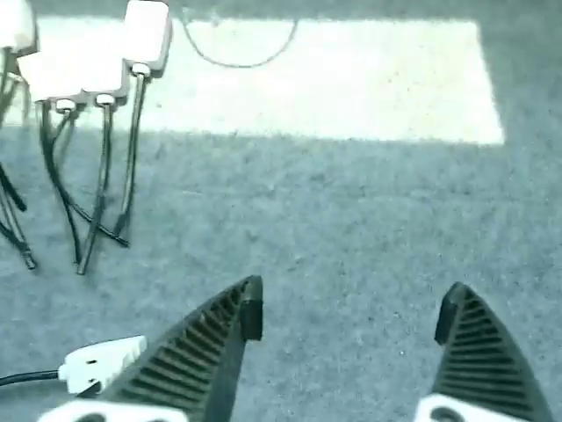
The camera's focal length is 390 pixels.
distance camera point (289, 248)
about 11.7 inches

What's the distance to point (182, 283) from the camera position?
about 11.5 inches

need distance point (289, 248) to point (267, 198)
about 1.7 inches

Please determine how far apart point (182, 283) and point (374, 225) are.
about 5.9 inches

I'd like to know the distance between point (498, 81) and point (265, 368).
about 11.5 inches

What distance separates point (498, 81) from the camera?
about 12.8 inches

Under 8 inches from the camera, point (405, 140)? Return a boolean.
false

